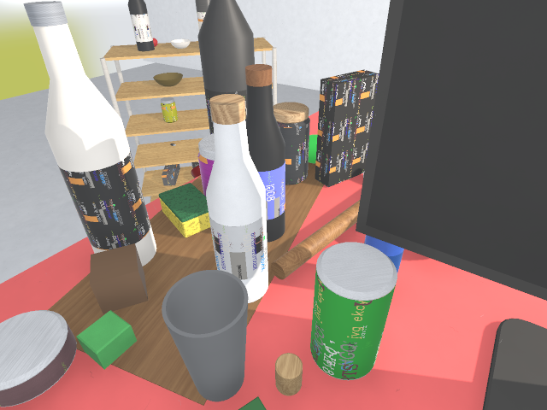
The distance from the camera to the box at (344,125) exceeds that to the bottle at (237,199) by 23.5 centimetres.
Looking at the spot at pixel (494,358) and the spot at pixel (420,178), what sits nearer the lens is the spot at pixel (420,178).
The range from the camera to the jar at (294,138) is 56.9 centimetres.
From the lens, the spot at pixel (364,353) is about 30.9 centimetres away.
Of the spot at pixel (291,202) and the spot at pixel (44,355), the one sitting further away is the spot at pixel (291,202).
In the real scene, the spot at pixel (44,355) and the block at (107,339) are separated by 5.3 centimetres, point to point.
